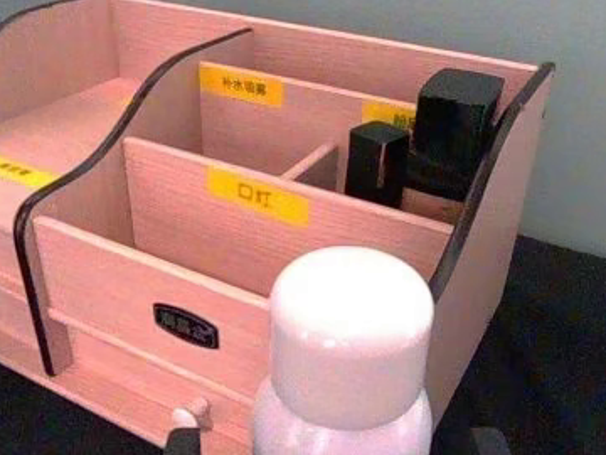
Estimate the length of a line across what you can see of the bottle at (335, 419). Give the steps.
True size ≈ 4.1 cm
Opposite edges: (255, 418), (431, 421)
Size in the image = √((431 − 255)² + (421 − 418)²) = 176 px
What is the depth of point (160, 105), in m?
0.322
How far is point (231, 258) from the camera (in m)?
0.303
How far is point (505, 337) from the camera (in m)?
0.354
